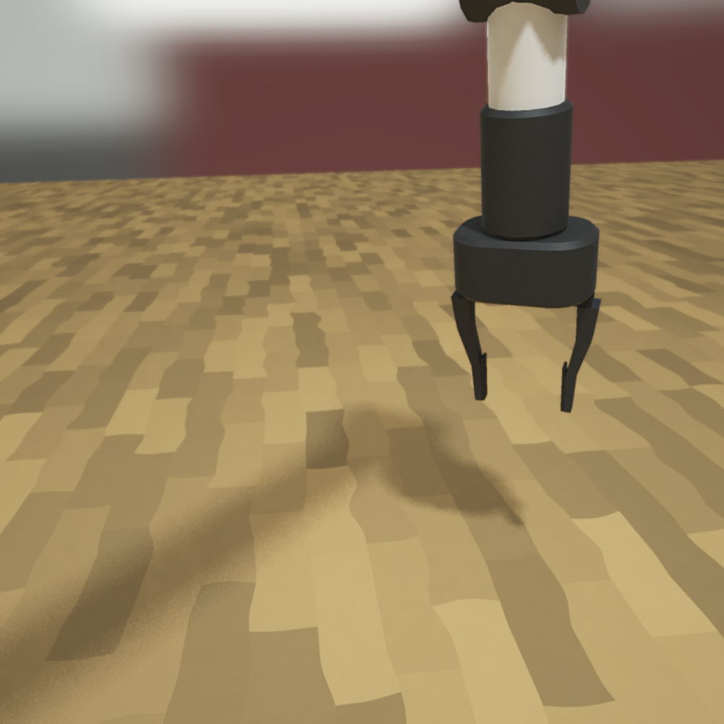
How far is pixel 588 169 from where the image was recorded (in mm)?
4091

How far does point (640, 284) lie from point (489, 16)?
1150mm

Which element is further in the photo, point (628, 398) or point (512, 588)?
point (628, 398)

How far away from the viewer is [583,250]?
0.401 metres

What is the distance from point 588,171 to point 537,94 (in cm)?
388.8

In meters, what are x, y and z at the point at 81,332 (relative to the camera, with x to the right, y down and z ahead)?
(-0.474, -0.050, 1.178)

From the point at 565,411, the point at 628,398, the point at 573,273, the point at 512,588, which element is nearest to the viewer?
the point at 573,273

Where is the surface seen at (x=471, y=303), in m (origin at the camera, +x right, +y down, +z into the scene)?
(0.073, -0.039, 0.467)

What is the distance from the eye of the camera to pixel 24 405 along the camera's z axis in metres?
0.881

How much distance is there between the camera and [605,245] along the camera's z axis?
1.820m

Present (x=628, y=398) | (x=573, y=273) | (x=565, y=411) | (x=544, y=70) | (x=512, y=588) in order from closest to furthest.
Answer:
(x=544, y=70)
(x=573, y=273)
(x=565, y=411)
(x=512, y=588)
(x=628, y=398)

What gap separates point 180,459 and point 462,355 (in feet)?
1.516

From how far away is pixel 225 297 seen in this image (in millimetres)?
1381

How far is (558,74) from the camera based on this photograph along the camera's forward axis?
371mm

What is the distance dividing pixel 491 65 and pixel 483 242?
98mm

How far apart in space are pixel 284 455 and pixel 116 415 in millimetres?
244

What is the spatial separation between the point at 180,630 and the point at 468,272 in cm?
31.6

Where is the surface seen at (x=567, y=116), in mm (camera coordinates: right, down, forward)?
(112, -134, 380)

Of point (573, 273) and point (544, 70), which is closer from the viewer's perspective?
point (544, 70)

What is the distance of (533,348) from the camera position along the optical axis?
3.432ft

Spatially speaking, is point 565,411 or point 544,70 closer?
point 544,70

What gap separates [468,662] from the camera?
1.491 ft

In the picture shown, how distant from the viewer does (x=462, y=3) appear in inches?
14.26
